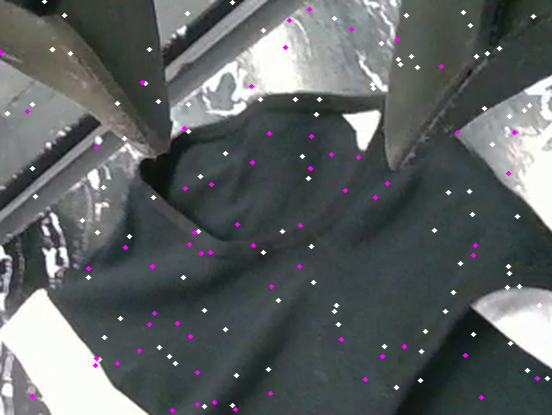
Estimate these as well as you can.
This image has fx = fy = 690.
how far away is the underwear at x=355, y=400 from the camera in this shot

about 0.245 m

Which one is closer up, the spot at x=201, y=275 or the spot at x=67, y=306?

the spot at x=201, y=275

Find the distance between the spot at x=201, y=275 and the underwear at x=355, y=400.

about 0.103 m

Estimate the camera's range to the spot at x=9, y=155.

about 0.475 m

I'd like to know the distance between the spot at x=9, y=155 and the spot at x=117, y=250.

about 0.160 m

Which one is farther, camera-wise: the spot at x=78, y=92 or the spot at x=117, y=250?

the spot at x=117, y=250

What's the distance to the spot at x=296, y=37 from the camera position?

about 0.320 m

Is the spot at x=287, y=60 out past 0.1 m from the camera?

yep

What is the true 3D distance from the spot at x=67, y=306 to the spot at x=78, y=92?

about 0.301 m

